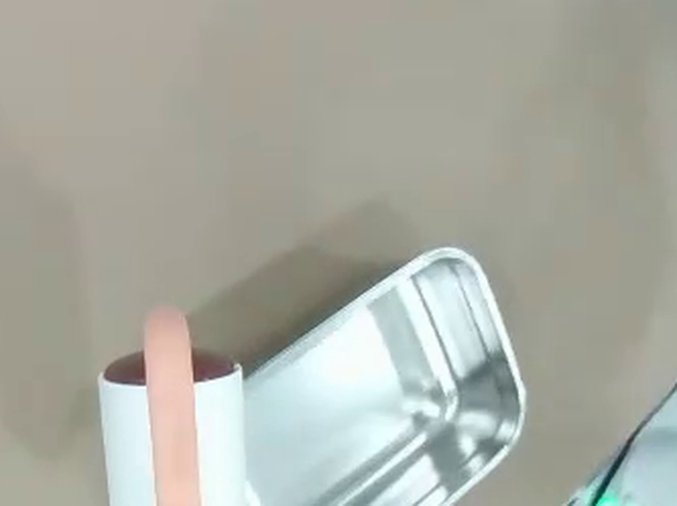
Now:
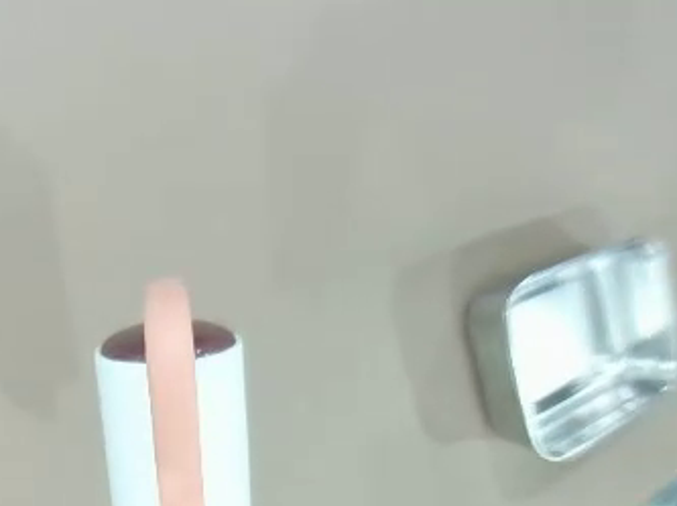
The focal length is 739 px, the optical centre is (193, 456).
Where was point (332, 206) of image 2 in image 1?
out of view
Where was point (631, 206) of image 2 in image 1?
[451, 176]
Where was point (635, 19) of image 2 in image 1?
out of view
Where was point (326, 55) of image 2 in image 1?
out of view
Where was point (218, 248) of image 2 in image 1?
out of view
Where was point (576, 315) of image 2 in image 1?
[372, 359]
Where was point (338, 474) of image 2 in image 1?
out of view
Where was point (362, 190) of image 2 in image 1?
out of view
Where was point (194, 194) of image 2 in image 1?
out of view
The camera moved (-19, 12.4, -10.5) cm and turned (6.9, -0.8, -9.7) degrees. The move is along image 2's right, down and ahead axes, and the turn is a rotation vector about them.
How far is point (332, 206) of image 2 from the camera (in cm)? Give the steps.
Same point in image 1: out of view, so can't triangulate
Estimated depth ≈ 44.1 cm
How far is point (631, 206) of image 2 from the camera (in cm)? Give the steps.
Same point in image 1: (451, 176)
Lens distortion: too large to triangulate
Estimated depth ≈ 53.5 cm
